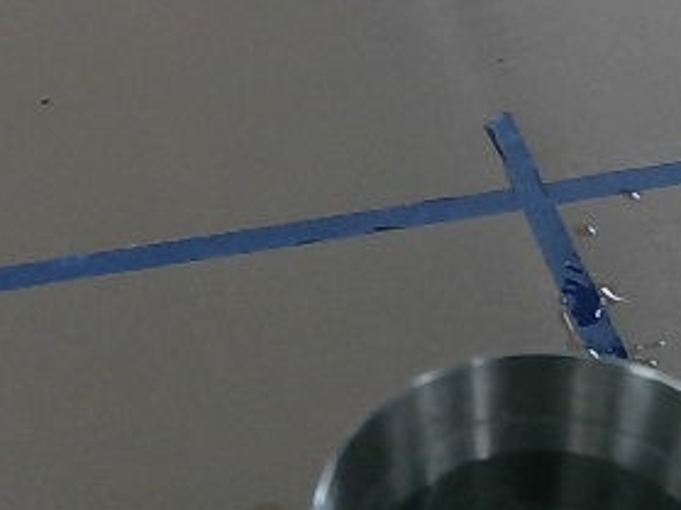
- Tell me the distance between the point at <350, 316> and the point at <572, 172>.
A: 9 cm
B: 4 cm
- A
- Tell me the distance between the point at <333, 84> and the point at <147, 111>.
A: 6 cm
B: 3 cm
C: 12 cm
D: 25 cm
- A
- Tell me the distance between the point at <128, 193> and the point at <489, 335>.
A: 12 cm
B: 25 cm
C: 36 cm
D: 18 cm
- A
